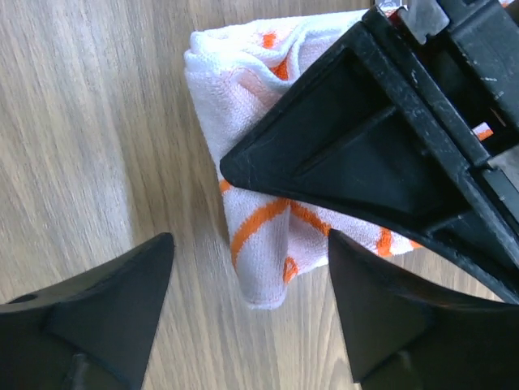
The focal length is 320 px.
How far are the gripper fingertips from the folded towel near x=243, y=106? Report lengths in cm. Spell it out. Six centimetres.
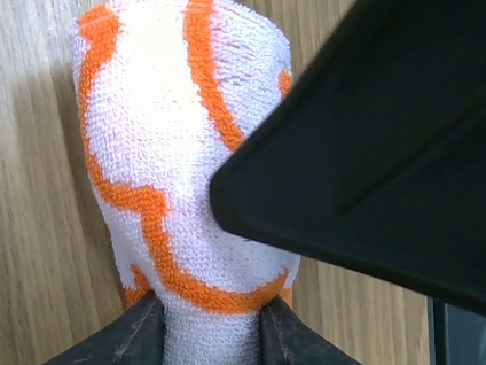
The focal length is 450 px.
How far are the gripper fingertips from the rolled towel near x=162, y=137? Report lengths in cm. Spell it out. Six centimetres.
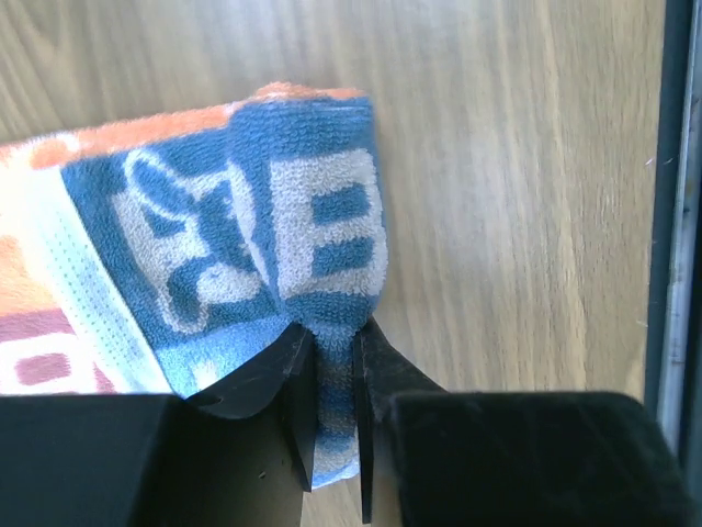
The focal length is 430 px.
How far are the gripper fingertips from the cloth near x=313, y=209? Report lengths in cm. Spell it out. Five centimetres.
